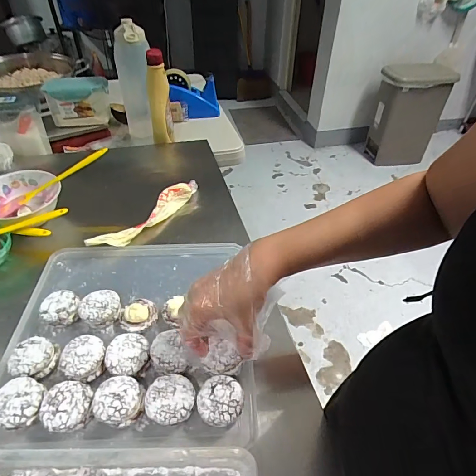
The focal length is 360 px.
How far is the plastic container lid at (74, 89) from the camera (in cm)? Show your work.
Edges: (41, 90), (108, 88)
Physical size: about 16.4 cm
Size in pixels = sqrt((108 - 41)^2 + (90 - 88)^2) = 67 px
Distance from the camera = focal length * physical size / size in pixels = 360 * 16.4 / 67 = 88.1 cm
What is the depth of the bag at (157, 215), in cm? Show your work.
Edges: (91, 246), (194, 180)
Physical size: about 20.9 cm
Size in pixels = sqrt((194 - 91)^2 + (246 - 180)^2) = 122 px
Distance from the camera = focal length * physical size / size in pixels = 360 * 20.9 / 122 = 61.7 cm
